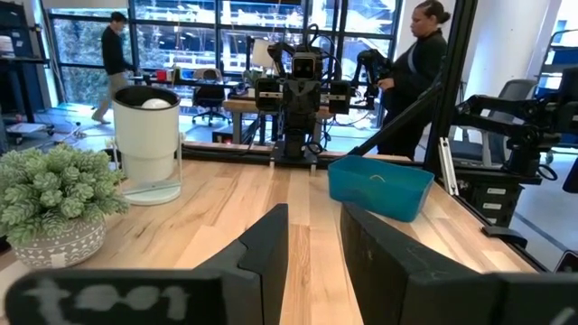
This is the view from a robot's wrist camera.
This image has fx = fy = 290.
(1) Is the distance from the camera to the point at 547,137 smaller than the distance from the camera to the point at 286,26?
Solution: Yep.
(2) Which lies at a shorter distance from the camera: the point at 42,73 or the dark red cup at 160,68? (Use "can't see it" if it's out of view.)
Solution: can't see it
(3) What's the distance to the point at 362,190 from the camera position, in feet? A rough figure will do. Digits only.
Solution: 2
